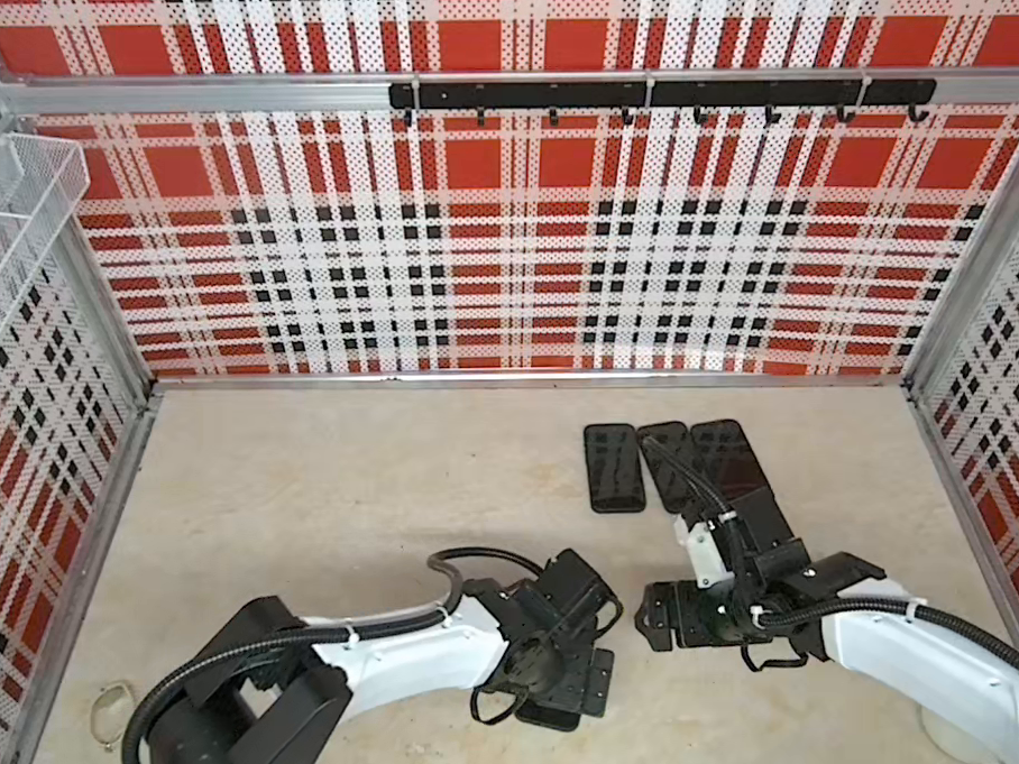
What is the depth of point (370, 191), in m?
1.039
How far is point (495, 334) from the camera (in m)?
1.246
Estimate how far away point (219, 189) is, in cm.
102.9
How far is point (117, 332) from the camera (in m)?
1.163
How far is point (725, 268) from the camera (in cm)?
115.1
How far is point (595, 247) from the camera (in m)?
1.116
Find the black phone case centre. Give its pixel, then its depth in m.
(613, 450), 1.131 m
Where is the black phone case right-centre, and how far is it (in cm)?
(675, 459), 112.1 cm
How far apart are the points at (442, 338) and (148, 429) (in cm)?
44.8
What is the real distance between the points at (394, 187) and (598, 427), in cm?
42.0
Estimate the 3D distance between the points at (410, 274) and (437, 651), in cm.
69.3
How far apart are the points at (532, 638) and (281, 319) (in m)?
0.727
